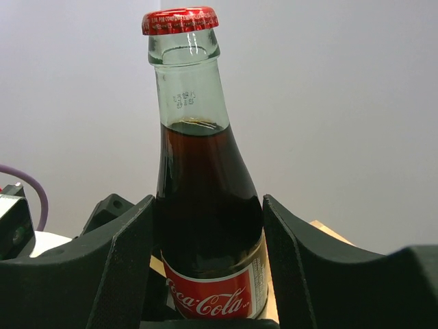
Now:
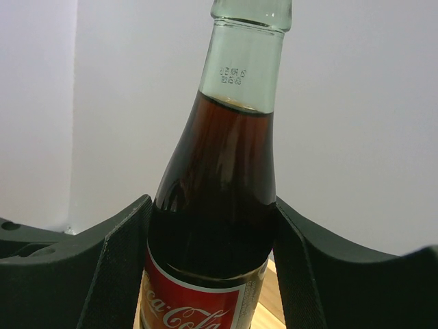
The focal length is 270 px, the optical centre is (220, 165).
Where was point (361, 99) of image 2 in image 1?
out of view
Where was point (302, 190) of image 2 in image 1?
[400, 185]
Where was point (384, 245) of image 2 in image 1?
out of view
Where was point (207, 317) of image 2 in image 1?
moved
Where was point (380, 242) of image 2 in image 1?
out of view
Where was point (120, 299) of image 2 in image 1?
on the gripper
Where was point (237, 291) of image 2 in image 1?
moved
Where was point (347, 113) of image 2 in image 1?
out of view
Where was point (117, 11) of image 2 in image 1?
hidden
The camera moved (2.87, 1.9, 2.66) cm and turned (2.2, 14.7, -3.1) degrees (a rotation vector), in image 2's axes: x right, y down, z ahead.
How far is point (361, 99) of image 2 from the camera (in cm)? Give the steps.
Same point in image 1: out of view, so can't triangulate
Depth ≈ 36.0 cm
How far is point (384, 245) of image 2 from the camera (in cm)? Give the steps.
Same point in image 1: out of view, so can't triangulate
Depth ≈ 37.1 cm
